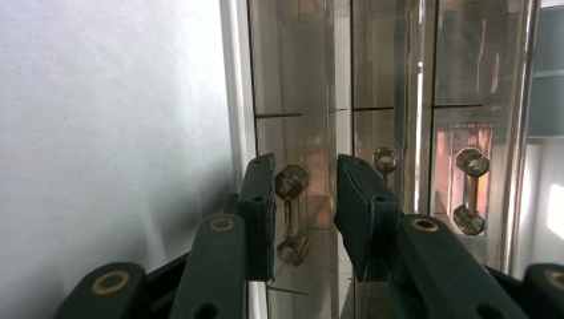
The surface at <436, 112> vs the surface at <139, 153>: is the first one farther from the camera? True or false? True
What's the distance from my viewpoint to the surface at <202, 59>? 9.1 cm
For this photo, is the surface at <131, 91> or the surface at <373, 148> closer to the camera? The surface at <131, 91>
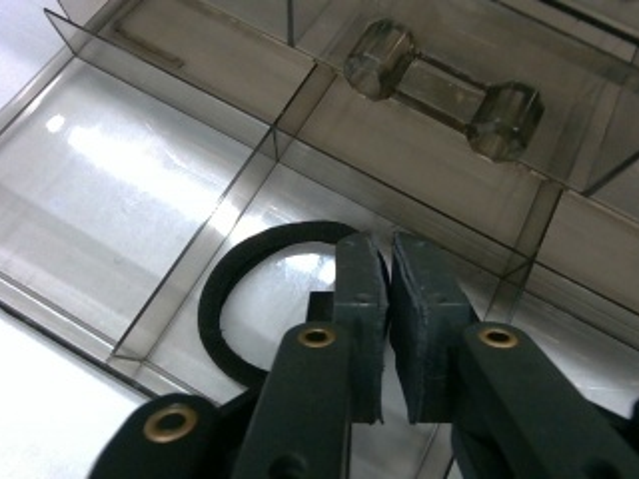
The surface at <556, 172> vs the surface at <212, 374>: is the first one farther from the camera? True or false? False
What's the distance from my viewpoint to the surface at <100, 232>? 12.2 cm
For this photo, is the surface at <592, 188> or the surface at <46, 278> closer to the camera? The surface at <592, 188>
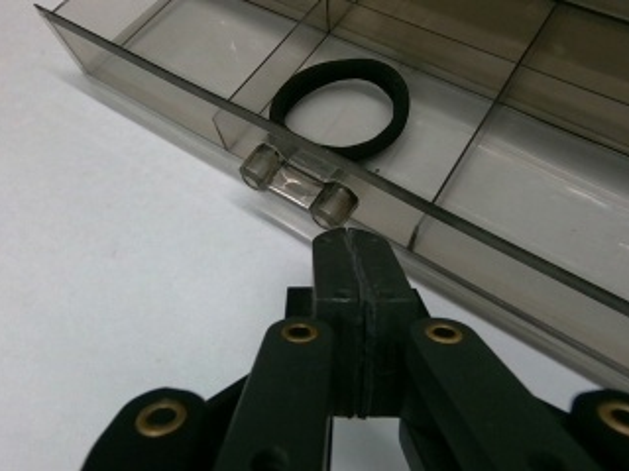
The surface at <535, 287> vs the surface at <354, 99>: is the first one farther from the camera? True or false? False
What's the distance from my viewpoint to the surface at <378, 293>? 7.4 cm
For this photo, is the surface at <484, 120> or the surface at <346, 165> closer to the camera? The surface at <346, 165>
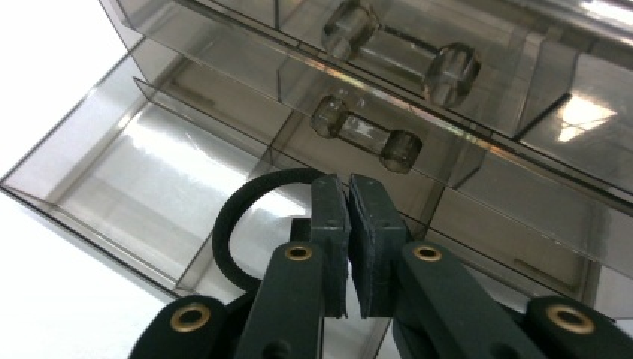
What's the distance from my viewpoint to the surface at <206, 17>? 10.6 cm
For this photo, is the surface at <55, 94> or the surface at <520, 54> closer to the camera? The surface at <520, 54>
